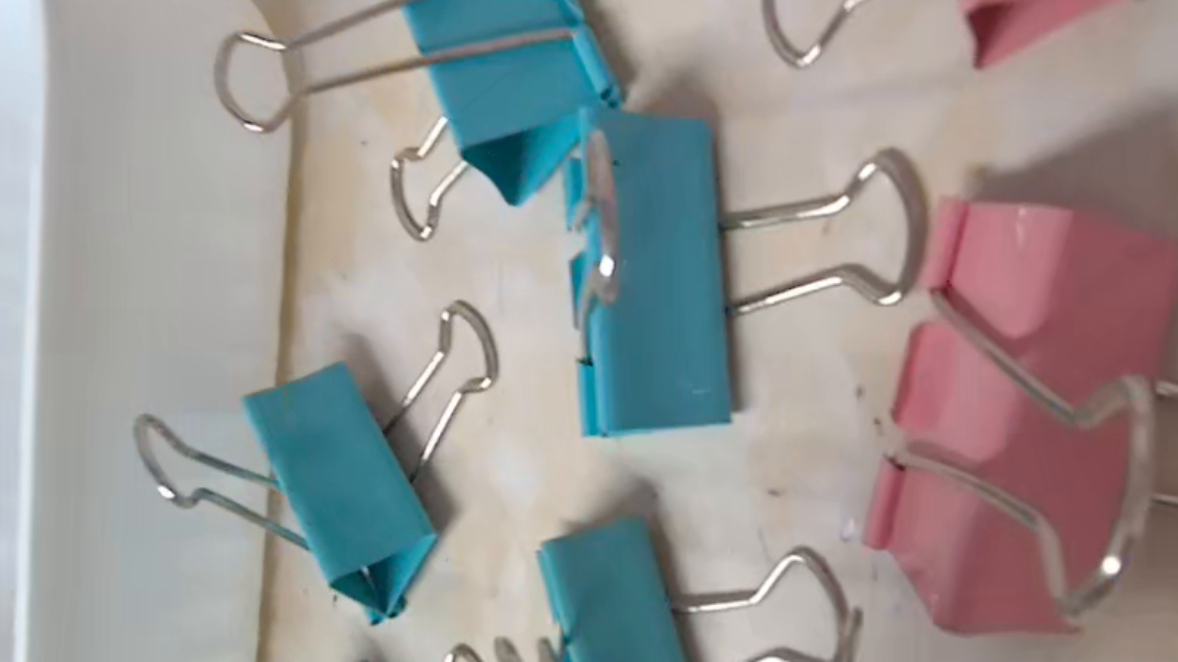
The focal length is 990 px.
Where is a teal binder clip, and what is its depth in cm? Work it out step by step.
Position in the image: (363, 518)
Edge pixels: (308, 375), (394, 615)
Span in pixels = √((394 − 308)² + (615 − 375)²) = 255 px
Real span ≈ 5.7 cm
Distance from the camera = focal length × real span ÷ span in pixels = 990 × 5.7 ÷ 255 = 22.1 cm
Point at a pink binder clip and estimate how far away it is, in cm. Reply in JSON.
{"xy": [1018, 488], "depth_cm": 12.2}
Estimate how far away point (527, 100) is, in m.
0.186
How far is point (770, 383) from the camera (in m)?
0.172
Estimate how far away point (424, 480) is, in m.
0.234
